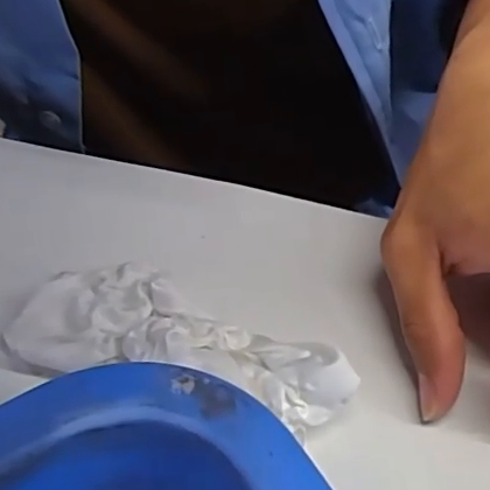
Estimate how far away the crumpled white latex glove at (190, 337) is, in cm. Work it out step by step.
Opposite edges: (30, 299), (356, 391)
Physical span: about 11.3 cm
Span in the image = sqrt((356 - 30)^2 + (391 - 299)^2) = 339 px
Focal length: about 660 px
Depth = focal length * physical span / span in the image = 660 * 11.3 / 339 = 22.0 cm
